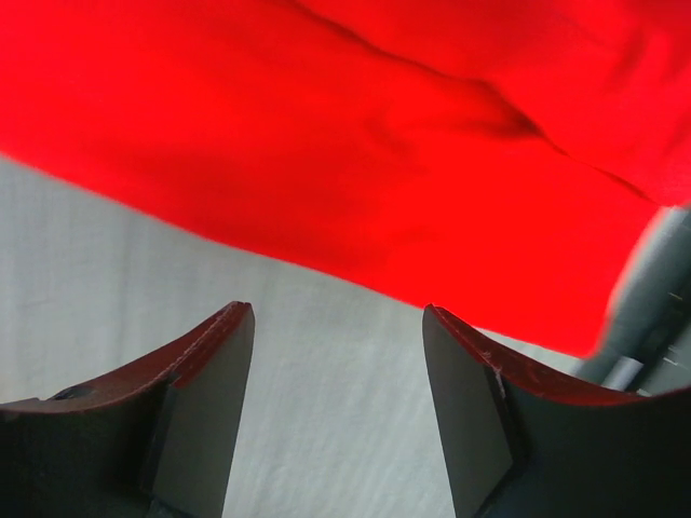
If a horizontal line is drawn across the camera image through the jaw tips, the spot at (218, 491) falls below it.
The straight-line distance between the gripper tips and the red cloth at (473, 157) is 85 mm.
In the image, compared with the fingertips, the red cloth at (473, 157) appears higher.
